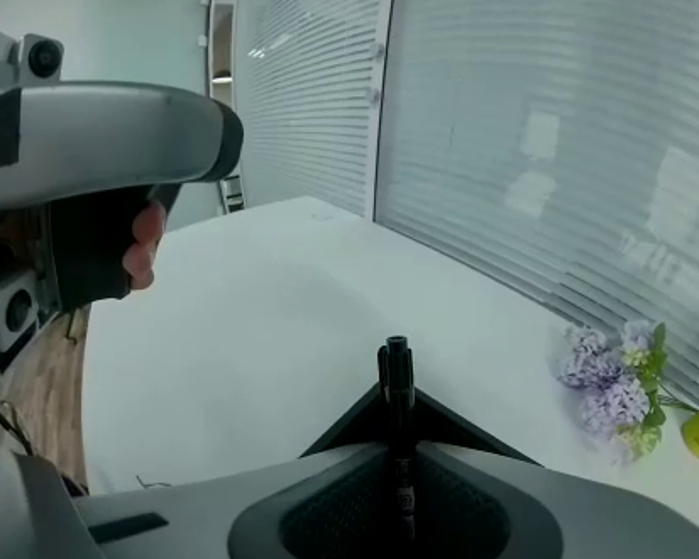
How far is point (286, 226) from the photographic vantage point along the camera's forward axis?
1.988 feet

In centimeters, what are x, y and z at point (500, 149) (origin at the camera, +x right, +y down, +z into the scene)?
(22.2, -21.2, 33.9)

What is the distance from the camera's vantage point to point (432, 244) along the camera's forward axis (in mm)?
515

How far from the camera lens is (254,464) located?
185 mm

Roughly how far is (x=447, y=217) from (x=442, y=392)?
34.3cm

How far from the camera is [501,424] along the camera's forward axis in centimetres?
19.1

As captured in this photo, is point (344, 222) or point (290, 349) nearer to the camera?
point (290, 349)

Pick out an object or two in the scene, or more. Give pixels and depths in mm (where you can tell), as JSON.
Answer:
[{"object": "black marker", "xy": [396, 380], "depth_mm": 90}, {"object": "black pen holder", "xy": [449, 432]}]

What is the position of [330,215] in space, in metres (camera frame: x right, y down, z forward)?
(-0.049, -0.160, 0.658)

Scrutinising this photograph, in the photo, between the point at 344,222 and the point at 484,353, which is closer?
the point at 484,353

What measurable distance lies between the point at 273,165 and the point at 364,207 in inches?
22.89

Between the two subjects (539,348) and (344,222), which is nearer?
(539,348)

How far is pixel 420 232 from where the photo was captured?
0.53 meters

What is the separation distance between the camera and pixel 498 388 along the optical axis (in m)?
0.23

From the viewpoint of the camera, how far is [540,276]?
0.34 metres

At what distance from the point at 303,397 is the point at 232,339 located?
12.8 cm

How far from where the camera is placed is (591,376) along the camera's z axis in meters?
0.17

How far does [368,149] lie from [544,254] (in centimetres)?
42.9
